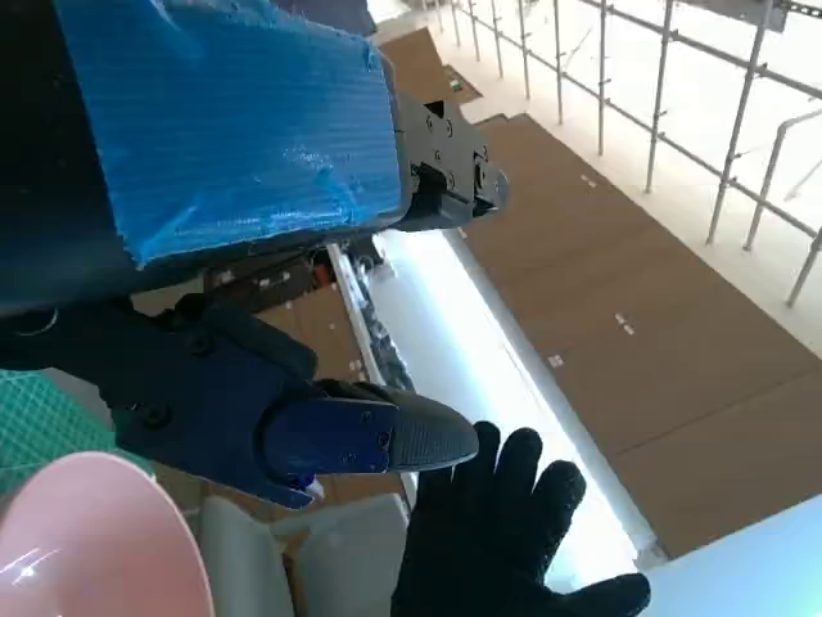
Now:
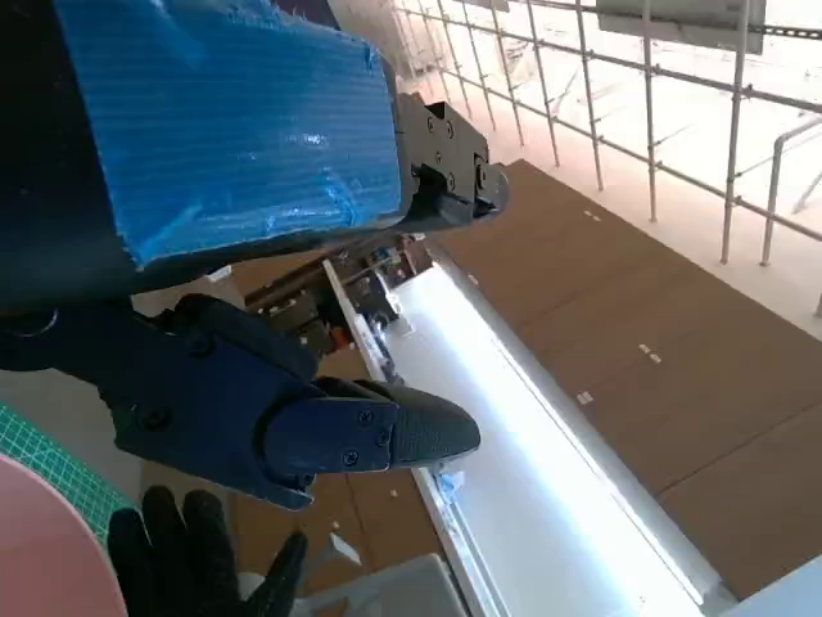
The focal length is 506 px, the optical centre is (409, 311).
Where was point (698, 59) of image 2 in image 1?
[718, 29]
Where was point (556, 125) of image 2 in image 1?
[565, 81]
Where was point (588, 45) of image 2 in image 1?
[609, 0]
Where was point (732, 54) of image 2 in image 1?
[753, 28]
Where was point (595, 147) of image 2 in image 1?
[600, 109]
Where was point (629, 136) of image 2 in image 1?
[636, 103]
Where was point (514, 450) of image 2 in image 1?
[482, 403]
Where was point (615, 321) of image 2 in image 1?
[595, 290]
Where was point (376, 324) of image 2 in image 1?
[360, 267]
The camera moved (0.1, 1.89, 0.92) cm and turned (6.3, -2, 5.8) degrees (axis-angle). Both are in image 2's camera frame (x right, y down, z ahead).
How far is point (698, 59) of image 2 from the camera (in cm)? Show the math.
Match in image 1: (718, 29)
Lens distortion: small
With the camera's turn undone = (718, 29) rotated by (-6.3, 2, -5.8) degrees = (698, 64)
Disparity in y = 64 - 59 = 5 px, too small to triangulate
Depth by eye ≈ 262.8 cm
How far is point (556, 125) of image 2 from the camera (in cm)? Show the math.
Match in image 1: (565, 81)
Lens distortion: small
With the camera's turn undone = (565, 81) rotated by (-6.3, 2, -5.8) degrees = (557, 128)
Disparity in y = 128 - 125 = 3 px, too small to triangulate
Depth by eye ≈ 388.1 cm
